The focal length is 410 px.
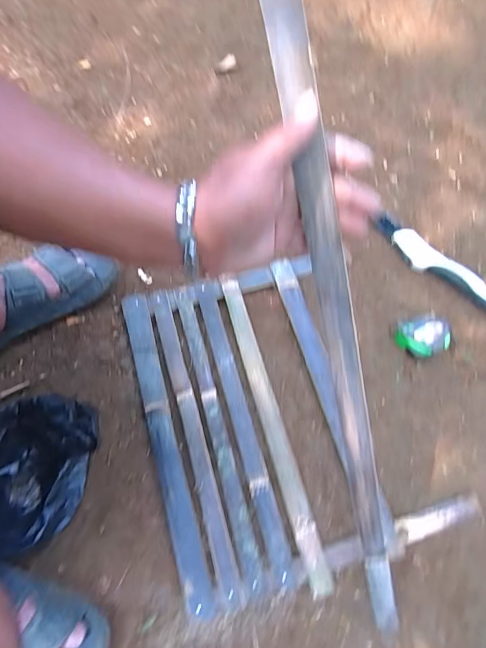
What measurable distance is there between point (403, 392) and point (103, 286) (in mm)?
508

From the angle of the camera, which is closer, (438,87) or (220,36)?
(438,87)

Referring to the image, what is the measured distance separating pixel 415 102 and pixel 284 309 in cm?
56.8

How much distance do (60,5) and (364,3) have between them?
73.5cm

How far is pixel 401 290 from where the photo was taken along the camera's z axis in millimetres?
716

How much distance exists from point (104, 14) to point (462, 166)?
0.90 metres

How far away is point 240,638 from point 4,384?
1.608ft

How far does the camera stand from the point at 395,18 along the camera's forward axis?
3.320 ft

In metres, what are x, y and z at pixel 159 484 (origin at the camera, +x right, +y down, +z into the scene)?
(-0.119, 0.231, 0.588)

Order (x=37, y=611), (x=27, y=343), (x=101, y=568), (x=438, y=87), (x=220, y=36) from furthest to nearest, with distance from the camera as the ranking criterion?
(x=220, y=36) > (x=438, y=87) > (x=27, y=343) > (x=101, y=568) > (x=37, y=611)

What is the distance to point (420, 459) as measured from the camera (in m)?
0.60

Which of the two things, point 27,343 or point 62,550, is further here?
point 27,343

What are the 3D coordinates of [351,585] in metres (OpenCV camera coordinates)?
(0.147, 0.351, 0.542)

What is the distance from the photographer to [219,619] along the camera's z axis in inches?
20.87

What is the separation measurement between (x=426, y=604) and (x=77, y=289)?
66.9 centimetres

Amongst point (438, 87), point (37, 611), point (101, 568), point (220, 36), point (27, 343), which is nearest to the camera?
point (37, 611)

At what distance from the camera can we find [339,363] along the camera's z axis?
367 millimetres

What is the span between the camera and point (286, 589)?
532 millimetres

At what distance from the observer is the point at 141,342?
0.63m

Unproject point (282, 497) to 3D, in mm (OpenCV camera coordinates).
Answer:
(55, 244, 570)

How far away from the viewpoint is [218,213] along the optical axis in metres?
0.28

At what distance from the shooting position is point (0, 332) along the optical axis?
624 mm
